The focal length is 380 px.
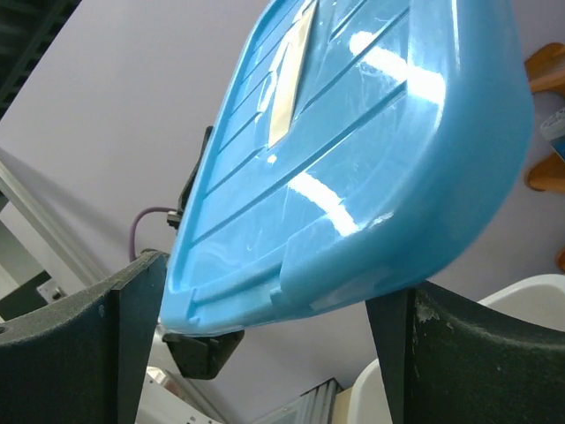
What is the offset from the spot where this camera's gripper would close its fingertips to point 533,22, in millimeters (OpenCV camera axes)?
(363, -286, 402)

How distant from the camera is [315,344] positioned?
0.794m

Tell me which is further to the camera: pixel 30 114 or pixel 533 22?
pixel 30 114

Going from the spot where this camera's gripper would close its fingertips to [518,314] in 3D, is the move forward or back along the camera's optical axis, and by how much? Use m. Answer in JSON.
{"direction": "forward", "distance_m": 0.203}

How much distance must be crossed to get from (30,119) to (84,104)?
15.1cm

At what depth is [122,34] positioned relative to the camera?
27.74 inches

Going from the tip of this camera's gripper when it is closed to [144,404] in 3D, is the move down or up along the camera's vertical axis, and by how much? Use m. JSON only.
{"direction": "down", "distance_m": 0.260}

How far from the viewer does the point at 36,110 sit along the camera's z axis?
0.794 m

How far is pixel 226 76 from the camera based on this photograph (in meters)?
0.678

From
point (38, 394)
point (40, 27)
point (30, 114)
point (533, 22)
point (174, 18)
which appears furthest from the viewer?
point (40, 27)

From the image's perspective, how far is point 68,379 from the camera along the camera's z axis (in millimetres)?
73

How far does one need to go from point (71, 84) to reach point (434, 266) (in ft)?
2.805

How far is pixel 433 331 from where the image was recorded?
3.40 inches

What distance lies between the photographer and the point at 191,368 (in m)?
0.421

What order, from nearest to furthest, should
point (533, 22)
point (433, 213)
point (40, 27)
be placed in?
point (433, 213)
point (533, 22)
point (40, 27)

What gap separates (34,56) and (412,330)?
2.945m

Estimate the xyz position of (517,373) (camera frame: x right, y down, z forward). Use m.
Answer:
(0.035, 0.024, 0.058)

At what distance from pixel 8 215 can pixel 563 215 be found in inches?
50.71

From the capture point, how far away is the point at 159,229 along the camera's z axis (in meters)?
0.796

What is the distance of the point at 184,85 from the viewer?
701 millimetres

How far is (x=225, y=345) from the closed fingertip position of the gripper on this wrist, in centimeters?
31.6

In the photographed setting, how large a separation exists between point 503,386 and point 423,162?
0.152 feet

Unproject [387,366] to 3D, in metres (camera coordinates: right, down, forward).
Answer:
(0.032, 0.047, 0.118)

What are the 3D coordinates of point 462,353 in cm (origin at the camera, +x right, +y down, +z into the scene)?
(3.4, 2.7, 7.4)

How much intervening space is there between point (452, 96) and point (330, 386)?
81.8 cm

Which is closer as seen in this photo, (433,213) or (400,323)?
(433,213)

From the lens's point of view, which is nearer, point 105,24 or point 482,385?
point 482,385
